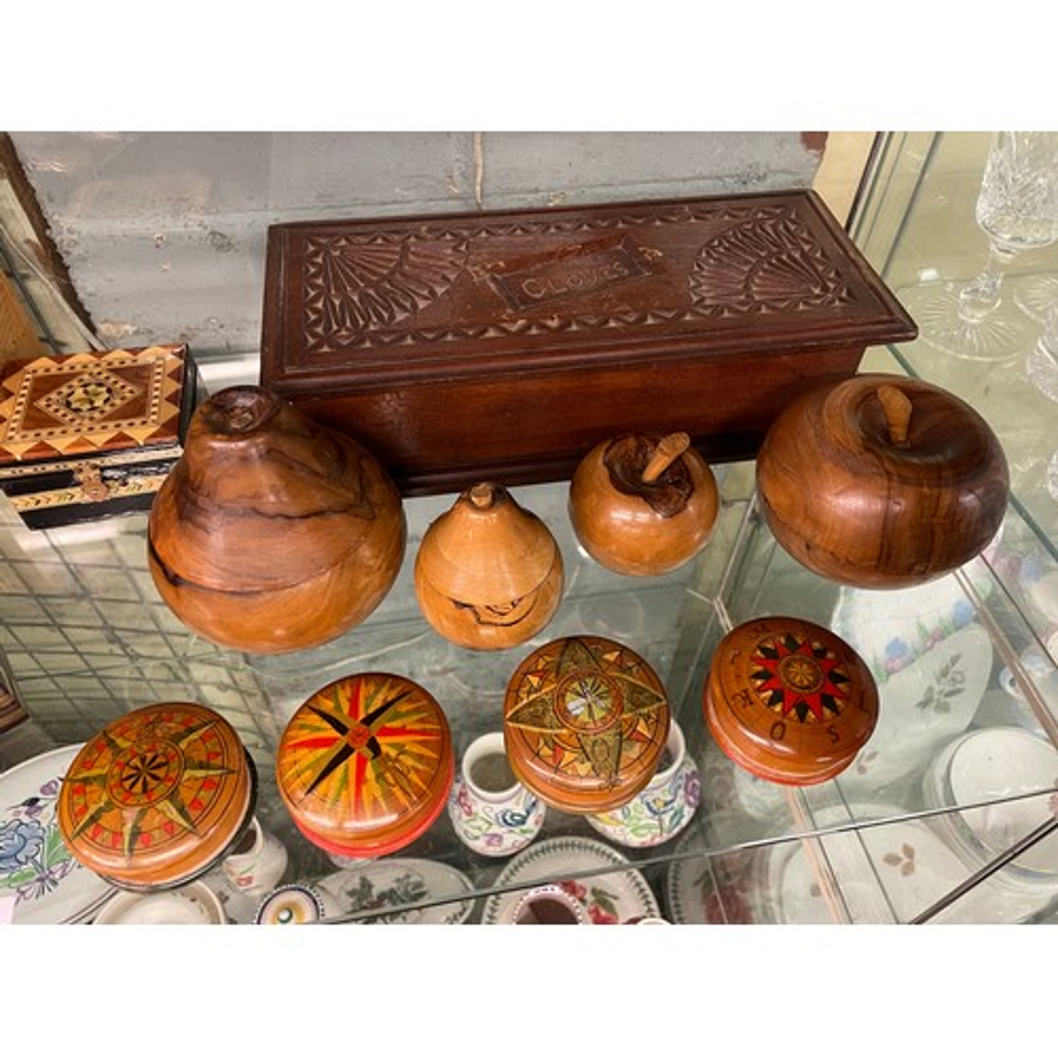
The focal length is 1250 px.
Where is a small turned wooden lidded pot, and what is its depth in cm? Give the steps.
Location: (274, 527)
Edges: (197, 409), (341, 633)
Size in pixels = √((341 − 197)² + (633 − 409)²) = 266 px
Physical size ≈ 10.9 cm
Depth = focal length × physical size / size in pixels = 1250 × 10.9 / 266 = 51.2 cm
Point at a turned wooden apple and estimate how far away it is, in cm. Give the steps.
Location: (881, 481)
Edges: (758, 472), (1008, 491)
Size in pixels = √((1008 − 758)² + (491 − 472)²) = 251 px
Physical size ≈ 10.7 cm
Depth = focal length × physical size / size in pixels = 1250 × 10.7 / 251 = 53.3 cm
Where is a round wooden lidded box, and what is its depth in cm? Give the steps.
Location: (157, 796)
Edges: (73, 853), (240, 741)
Size in pixels = √((240 − 73)² + (853 − 741)²) = 201 px
Physical size ≈ 8.2 cm
Depth = focal length × physical size / size in pixels = 1250 × 8.2 / 201 = 51.0 cm
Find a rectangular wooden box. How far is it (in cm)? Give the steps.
Location: (566, 331)
Edges: (267, 350), (896, 305)
Size in pixels = √((896 − 267)² + (350 − 305)²) = 631 px
Physical size ≈ 30.1 cm
Depth = focal length × physical size / size in pixels = 1250 × 30.1 / 631 = 59.6 cm
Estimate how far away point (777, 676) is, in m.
0.542
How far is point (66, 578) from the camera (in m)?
0.653
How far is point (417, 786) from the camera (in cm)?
51.4
